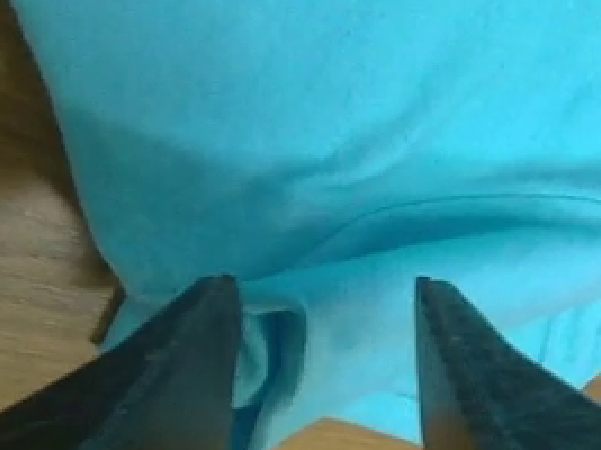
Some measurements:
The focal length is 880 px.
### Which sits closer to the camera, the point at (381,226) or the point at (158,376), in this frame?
the point at (158,376)

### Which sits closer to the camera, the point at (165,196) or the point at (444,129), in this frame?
the point at (165,196)

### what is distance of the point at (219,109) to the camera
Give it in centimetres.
16.5 cm

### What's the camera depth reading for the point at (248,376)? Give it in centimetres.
16.4 cm

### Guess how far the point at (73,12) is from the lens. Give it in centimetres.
14.4 cm

